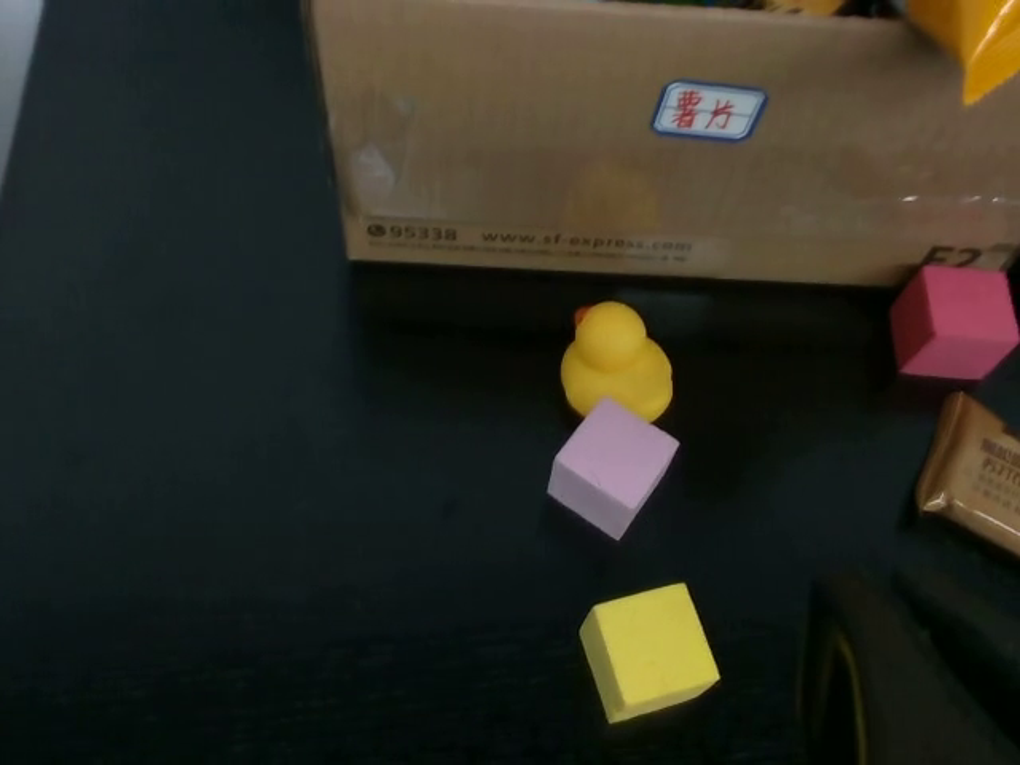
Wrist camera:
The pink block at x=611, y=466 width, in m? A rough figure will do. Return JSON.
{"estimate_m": 0.04}
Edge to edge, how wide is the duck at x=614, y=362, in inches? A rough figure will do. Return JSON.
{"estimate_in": 2}
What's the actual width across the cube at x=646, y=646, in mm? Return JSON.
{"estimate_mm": 44}
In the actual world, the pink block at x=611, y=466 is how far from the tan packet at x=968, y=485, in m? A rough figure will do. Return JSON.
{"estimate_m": 0.16}
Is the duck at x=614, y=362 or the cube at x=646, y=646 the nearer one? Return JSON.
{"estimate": "cube"}
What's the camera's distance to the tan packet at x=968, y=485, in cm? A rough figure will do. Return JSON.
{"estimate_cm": 41}
